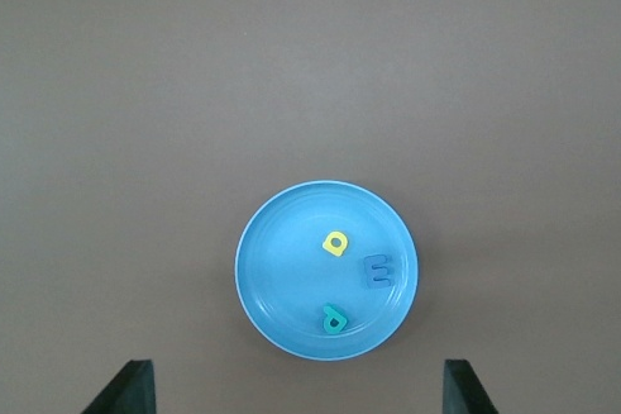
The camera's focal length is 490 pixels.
(1) The blue plate seen at (325, 261): how wide?
(A) 101 millimetres (B) 197 millimetres
Solution: B
